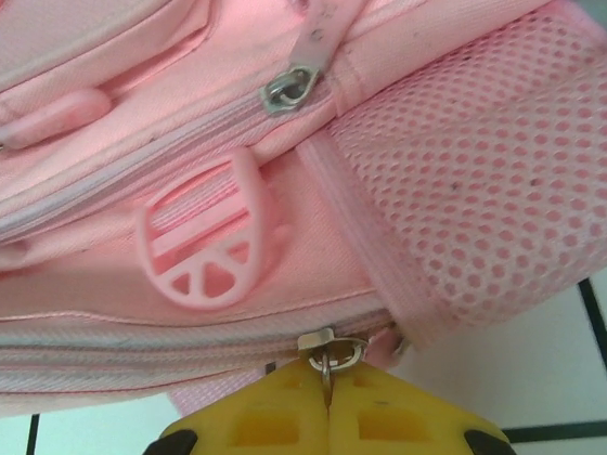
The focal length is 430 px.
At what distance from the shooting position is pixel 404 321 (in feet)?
0.303

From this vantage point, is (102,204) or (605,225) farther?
(102,204)

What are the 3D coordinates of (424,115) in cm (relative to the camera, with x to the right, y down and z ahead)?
(3.1, -2.9, 10.9)

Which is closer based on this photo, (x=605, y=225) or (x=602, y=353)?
(x=605, y=225)

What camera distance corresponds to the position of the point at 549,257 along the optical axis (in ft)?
0.275

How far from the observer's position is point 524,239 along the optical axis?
0.087 m

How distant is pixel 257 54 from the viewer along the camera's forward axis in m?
0.121

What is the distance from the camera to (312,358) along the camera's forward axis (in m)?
0.097

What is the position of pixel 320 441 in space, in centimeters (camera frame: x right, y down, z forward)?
(0.2, 3.1, 6.1)

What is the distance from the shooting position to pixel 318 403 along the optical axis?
0.071 meters

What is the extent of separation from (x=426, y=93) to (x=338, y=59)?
0.025m

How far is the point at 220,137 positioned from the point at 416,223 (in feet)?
0.190

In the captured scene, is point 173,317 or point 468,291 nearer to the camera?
point 468,291

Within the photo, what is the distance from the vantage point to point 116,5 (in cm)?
13.1

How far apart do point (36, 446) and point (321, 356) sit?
135 mm

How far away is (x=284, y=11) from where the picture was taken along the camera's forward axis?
126mm

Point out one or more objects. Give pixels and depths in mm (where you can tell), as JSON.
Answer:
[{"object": "pink plastic buckle", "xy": [206, 247], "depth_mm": 116}, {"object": "mesh side pocket", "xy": [515, 147]}]

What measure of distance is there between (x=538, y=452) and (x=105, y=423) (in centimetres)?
14.2
